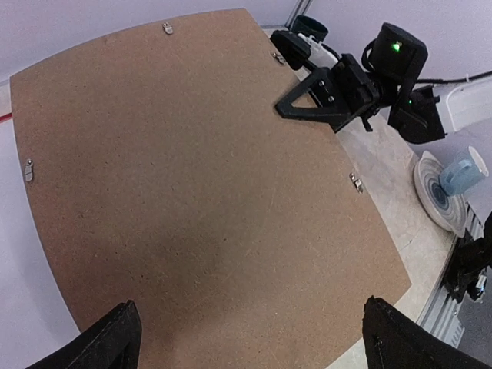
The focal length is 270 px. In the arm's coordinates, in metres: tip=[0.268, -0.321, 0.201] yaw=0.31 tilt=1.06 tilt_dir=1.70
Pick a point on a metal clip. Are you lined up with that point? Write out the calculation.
Metal clip: at (28, 169)
Going straight down, the gripper lands at: (206, 330)
Offset right in the image ≈ -0.165 m
Offset up in the image ≈ 0.101 m
Image right, in the arm's axes = (cos(yaw), sin(yaw)) = (cos(0.31), sin(0.31)) = (0.952, 0.305)
Image up, in the arm's axes = (-sin(yaw), cos(yaw)) = (-0.305, 0.952)
Move = offset right × image right + offset up × image up = -0.165 × (0.952, 0.305) + 0.101 × (-0.305, 0.952) = (-0.188, 0.046) m
New position = tip + move = (0.268, -0.321) + (-0.188, 0.046) = (0.080, -0.275) m
Distance to move = √((-0.188)² + 0.046²) = 0.194 m
Lined up (within 0.02 m)? 0.194 ≥ 0.02, so no
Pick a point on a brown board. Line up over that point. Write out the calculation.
Brown board: at (188, 203)
Going straight down, the gripper lands at: (206, 330)
Offset right in the image ≈ -0.021 m
Offset up in the image ≈ 0.094 m
Image right, in the arm's axes = (cos(yaw), sin(yaw)) = (cos(0.31), sin(0.31)) = (0.952, 0.305)
Image up, in the arm's axes = (-sin(yaw), cos(yaw)) = (-0.305, 0.952)
Move = offset right × image right + offset up × image up = -0.021 × (0.952, 0.305) + 0.094 × (-0.305, 0.952) = (-0.049, 0.083) m
New position = tip + move = (0.268, -0.321) + (-0.049, 0.083) = (0.219, -0.238) m
Distance to move = √((-0.049)² + 0.083²) = 0.096 m
Already lined up (within 0.02 m)? 0.096 ≥ 0.02, so no
